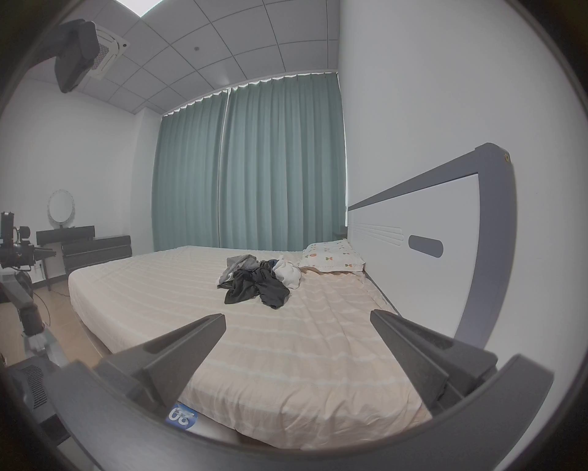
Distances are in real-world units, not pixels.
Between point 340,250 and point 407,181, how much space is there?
2.614 ft

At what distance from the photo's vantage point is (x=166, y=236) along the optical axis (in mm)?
2370

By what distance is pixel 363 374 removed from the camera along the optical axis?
0.851ft

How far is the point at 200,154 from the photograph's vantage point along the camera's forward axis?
2101 millimetres

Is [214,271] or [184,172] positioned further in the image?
[184,172]

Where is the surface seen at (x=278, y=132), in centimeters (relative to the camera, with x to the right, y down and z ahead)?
(-19.7, -137.6, 188.0)

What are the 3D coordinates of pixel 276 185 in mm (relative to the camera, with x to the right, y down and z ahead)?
(-212, -644, 1964)

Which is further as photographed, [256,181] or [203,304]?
[256,181]

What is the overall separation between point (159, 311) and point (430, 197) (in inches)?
37.11

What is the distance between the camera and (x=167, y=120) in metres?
2.169

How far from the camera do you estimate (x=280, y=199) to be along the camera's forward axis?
77.78 inches

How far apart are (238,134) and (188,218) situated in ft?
4.897

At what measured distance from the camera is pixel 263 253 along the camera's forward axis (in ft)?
5.131

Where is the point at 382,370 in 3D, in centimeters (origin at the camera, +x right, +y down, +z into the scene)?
(20.0, 29.9, 25.8)

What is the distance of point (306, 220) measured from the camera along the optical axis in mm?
1959

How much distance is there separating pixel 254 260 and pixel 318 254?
0.428 meters

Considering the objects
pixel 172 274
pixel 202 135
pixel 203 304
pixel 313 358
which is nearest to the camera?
pixel 313 358

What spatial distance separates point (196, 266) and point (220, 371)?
949mm

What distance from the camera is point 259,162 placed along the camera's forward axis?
6.454 ft

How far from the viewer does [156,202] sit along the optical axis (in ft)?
7.695

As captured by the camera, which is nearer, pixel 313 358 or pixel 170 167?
pixel 313 358

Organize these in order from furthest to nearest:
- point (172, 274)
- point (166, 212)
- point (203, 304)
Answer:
point (166, 212) → point (172, 274) → point (203, 304)

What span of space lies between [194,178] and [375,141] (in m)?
2.487
